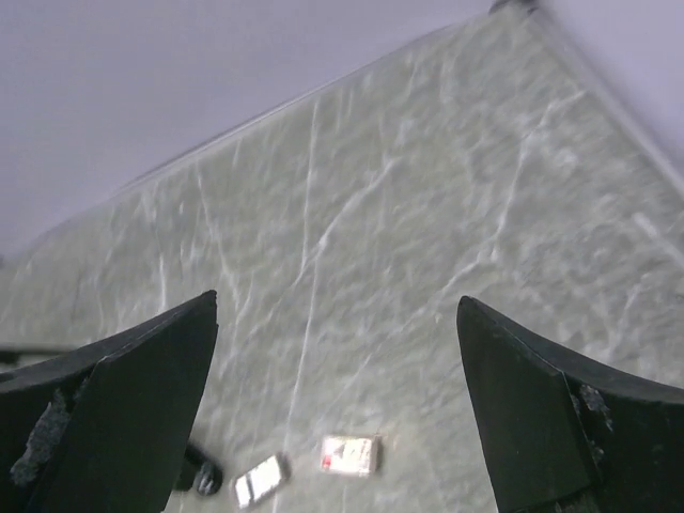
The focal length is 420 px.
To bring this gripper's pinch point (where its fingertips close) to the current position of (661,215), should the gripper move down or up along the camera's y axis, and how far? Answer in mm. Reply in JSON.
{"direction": "up", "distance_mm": 57}

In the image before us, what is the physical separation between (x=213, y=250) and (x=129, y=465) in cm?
55.8

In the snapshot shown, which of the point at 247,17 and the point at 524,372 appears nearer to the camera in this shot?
the point at 524,372

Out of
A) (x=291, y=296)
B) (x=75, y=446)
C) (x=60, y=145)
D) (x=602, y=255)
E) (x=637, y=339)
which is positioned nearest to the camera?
(x=75, y=446)

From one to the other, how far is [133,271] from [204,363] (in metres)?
0.62

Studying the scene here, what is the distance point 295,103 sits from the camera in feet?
2.33

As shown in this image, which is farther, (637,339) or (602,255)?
(602,255)

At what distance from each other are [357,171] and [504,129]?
0.20 metres

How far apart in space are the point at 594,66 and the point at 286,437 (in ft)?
1.87

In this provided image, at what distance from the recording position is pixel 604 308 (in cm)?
39.0

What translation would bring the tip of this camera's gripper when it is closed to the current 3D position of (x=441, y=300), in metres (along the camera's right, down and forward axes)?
(0.105, 0.032, 0.306)

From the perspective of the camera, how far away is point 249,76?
0.68 metres

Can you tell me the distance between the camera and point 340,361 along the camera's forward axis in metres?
0.47

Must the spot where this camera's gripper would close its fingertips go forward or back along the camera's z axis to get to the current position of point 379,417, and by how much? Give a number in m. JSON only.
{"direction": "forward", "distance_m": 0.276}

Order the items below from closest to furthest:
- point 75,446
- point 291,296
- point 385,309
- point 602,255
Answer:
point 75,446 < point 602,255 < point 385,309 < point 291,296

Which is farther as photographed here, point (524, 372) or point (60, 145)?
point (60, 145)

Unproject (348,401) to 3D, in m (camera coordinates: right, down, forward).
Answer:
(-0.001, 0.155, 0.444)

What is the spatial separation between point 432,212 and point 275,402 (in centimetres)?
28.9

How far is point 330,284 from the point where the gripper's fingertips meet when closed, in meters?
0.37

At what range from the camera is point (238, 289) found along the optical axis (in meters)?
0.57

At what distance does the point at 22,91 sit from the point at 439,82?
2.047ft

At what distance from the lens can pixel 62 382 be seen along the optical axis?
0.244 ft

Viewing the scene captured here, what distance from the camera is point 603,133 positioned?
1.542 ft

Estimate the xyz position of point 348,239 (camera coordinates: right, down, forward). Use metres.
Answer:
(-0.001, -0.018, 0.539)

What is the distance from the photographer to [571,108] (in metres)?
0.50

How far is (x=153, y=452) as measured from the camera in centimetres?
10.3

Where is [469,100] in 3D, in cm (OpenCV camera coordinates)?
(16.2, -20.7, 56.6)
